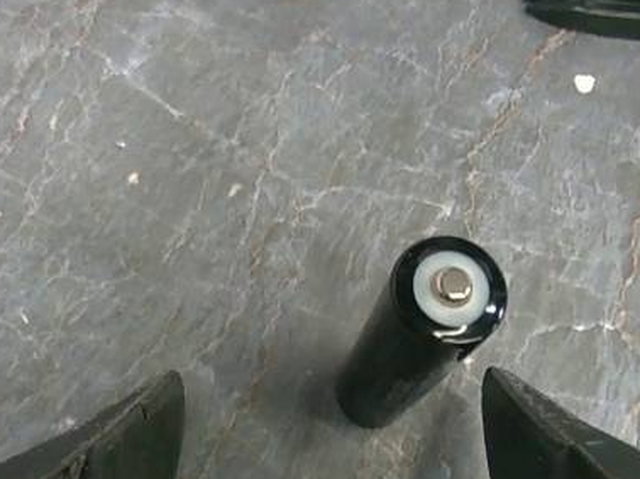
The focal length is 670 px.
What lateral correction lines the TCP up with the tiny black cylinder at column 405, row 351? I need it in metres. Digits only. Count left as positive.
-0.012
